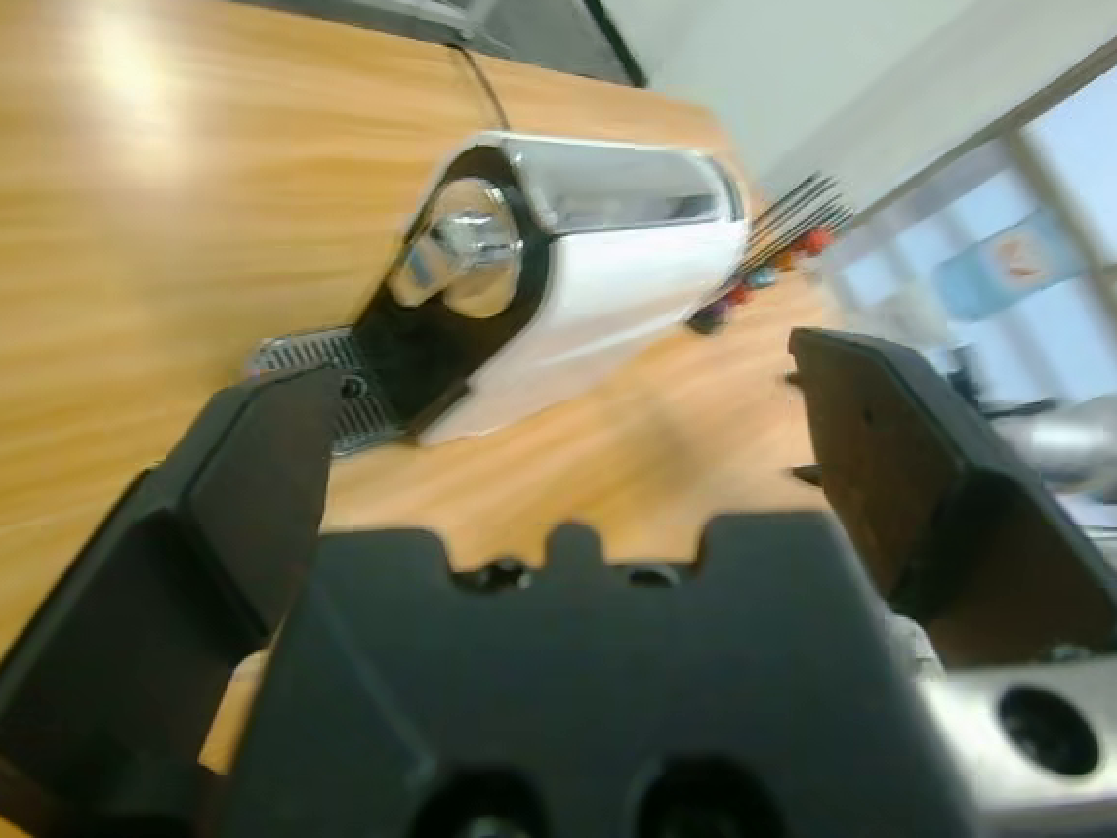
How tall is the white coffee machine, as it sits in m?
0.221

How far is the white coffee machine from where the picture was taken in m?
0.262

